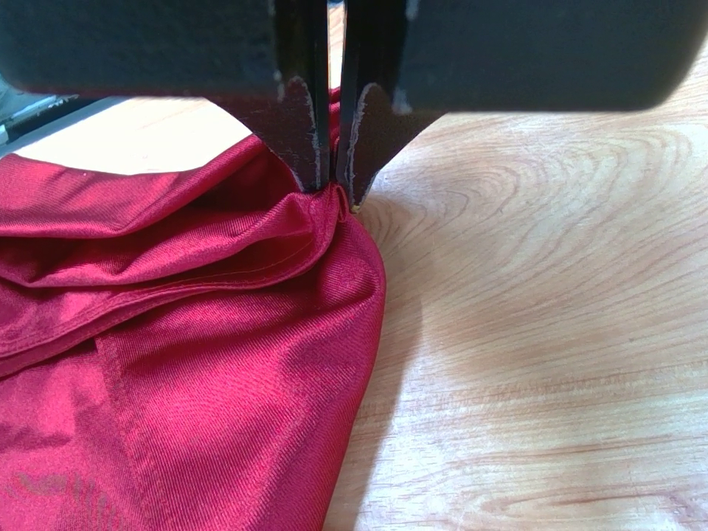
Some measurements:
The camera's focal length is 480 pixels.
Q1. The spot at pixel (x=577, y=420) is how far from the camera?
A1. Approx. 4.3 inches

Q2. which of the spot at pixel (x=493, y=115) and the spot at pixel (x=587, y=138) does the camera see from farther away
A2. The spot at pixel (x=493, y=115)

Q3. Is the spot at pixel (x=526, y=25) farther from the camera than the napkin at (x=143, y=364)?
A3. No

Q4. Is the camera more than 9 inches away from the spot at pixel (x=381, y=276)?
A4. No

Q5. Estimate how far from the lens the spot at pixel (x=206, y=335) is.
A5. Approx. 6.3 inches

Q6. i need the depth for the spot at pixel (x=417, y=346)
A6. Approx. 5.2 inches

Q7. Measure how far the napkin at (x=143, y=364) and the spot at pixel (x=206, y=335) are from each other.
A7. Approx. 1.1 inches

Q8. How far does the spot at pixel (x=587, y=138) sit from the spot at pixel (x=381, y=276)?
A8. Approx. 3.0 inches

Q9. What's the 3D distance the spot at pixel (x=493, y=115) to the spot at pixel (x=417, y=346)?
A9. Approx. 3.6 inches

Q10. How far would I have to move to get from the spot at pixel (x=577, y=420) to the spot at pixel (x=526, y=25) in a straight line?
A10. Approx. 3.9 inches

